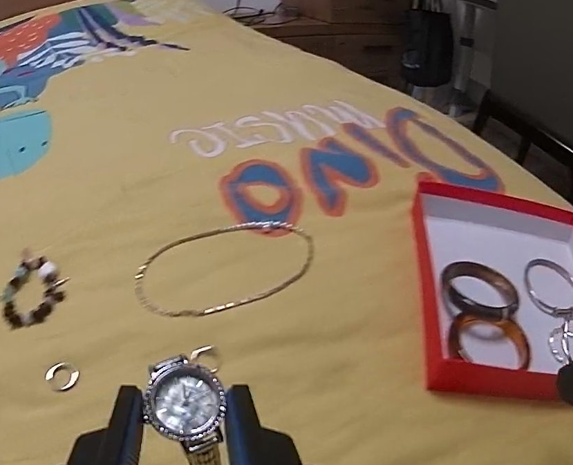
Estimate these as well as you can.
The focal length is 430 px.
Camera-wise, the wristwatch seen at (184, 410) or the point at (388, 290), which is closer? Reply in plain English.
In this photo, of the wristwatch seen at (184, 410) and the point at (388, 290), the one closer to the camera is the wristwatch seen at (184, 410).
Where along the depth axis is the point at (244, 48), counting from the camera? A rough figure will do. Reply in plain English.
From where the picture was taken, the point at (244, 48) is about 94cm away.
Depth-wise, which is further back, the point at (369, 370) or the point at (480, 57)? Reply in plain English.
Between the point at (369, 370) and the point at (480, 57), the one lying at greater depth is the point at (480, 57).
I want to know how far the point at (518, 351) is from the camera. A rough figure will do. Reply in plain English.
The camera's distance to the point at (518, 351) comes out to 30cm.
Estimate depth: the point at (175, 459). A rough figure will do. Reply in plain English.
Seen from the camera, the point at (175, 459) lies at a depth of 22cm.
